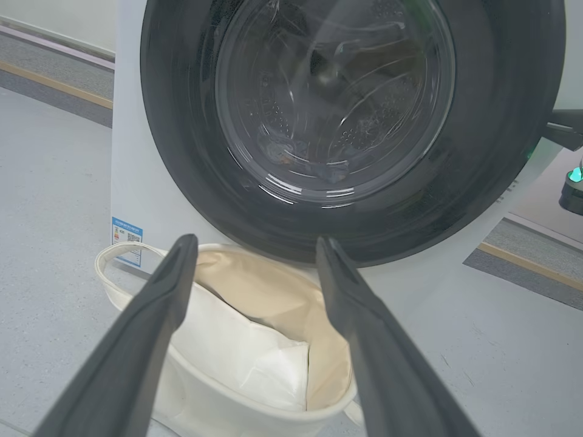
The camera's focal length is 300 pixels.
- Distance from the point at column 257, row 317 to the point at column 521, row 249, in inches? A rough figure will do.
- Around 45in
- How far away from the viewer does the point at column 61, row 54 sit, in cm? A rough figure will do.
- Around 106cm
